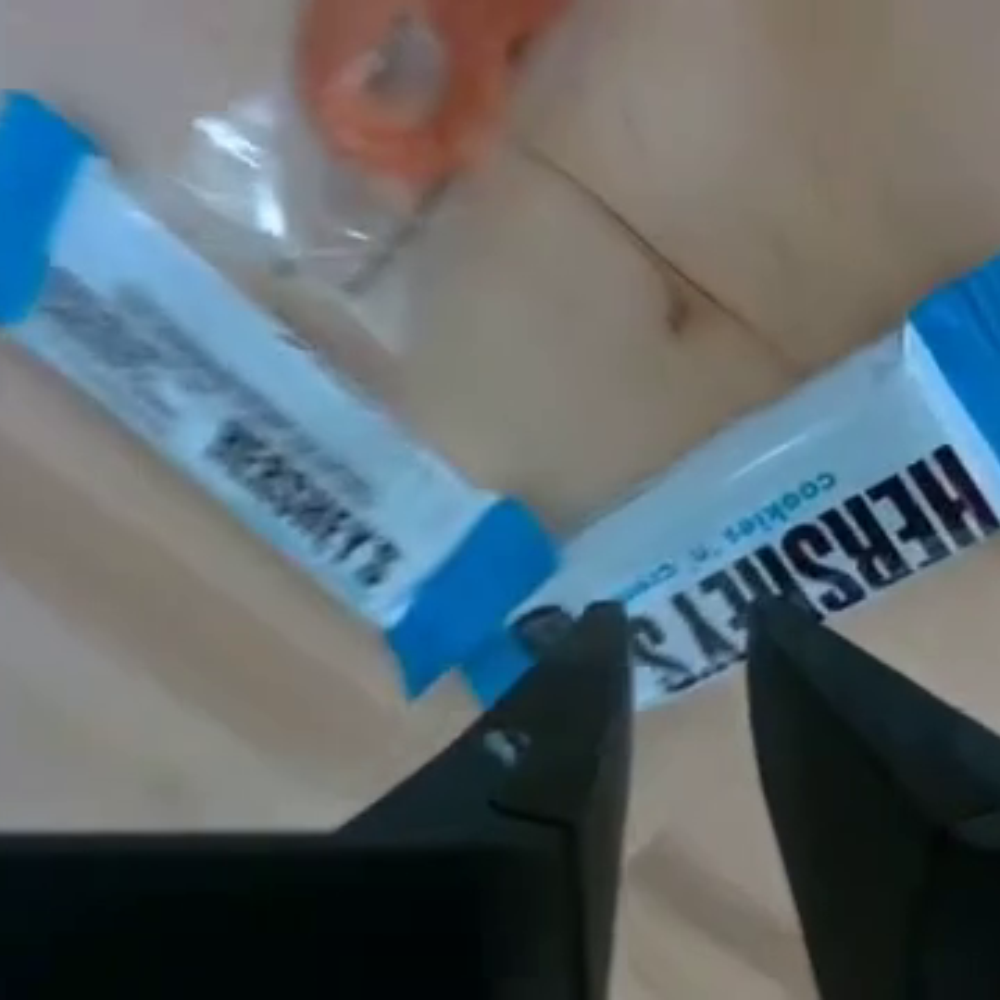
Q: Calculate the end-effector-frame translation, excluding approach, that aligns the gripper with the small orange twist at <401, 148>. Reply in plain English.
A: You'd go 3.8 cm left and 5.6 cm up.
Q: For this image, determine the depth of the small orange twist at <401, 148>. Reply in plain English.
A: Looks like 11.1 cm.
